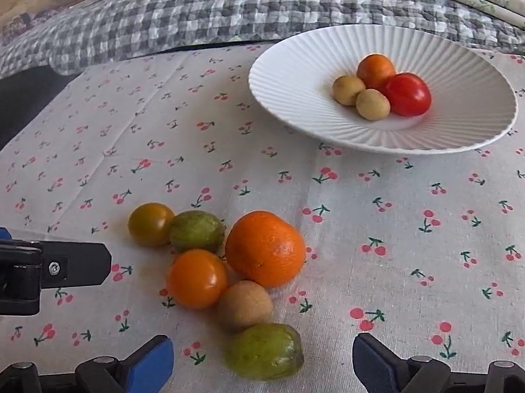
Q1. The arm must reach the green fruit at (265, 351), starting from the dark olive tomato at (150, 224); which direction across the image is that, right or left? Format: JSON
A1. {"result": "right"}

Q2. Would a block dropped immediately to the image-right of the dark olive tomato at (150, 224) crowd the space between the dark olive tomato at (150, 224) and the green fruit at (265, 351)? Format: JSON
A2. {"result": "yes"}

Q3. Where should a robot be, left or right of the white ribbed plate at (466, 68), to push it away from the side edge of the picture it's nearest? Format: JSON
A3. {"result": "right"}

